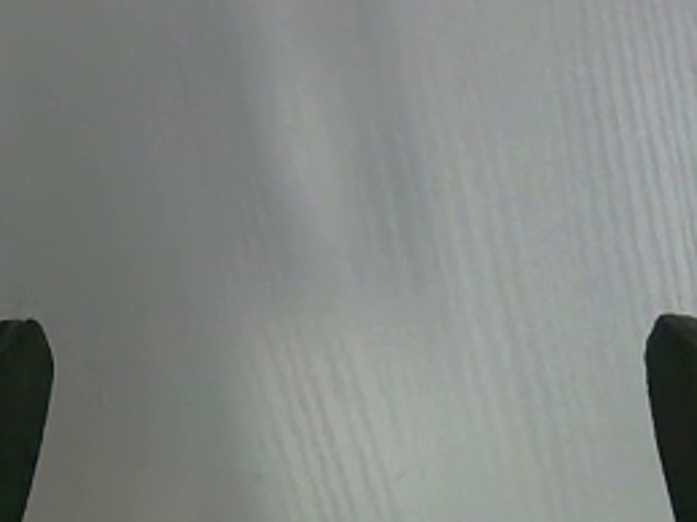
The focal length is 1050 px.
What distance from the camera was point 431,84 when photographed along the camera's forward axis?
290 mm

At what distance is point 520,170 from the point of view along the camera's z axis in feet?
0.974

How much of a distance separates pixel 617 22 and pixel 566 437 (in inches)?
4.72

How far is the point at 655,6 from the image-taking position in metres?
0.295

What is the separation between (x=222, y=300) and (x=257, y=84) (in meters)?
0.060

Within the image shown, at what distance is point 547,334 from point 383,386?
0.050 metres

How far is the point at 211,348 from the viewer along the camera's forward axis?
293 mm

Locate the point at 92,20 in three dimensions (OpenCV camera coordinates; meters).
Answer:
(-0.068, -0.064, 0.277)

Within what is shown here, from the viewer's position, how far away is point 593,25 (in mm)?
294

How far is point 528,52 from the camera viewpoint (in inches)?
11.52

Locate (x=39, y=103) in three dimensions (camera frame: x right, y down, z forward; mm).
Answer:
(-83, -42, 278)

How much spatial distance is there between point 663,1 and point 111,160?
0.527 feet

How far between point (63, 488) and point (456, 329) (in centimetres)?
11.8

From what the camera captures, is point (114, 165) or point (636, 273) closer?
point (114, 165)

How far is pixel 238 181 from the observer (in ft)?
0.942

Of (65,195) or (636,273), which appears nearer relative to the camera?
(65,195)

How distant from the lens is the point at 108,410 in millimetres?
291

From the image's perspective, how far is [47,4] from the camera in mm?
275

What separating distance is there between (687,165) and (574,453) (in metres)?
0.090

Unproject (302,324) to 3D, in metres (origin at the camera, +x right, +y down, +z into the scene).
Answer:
(-0.013, 0.017, 0.295)
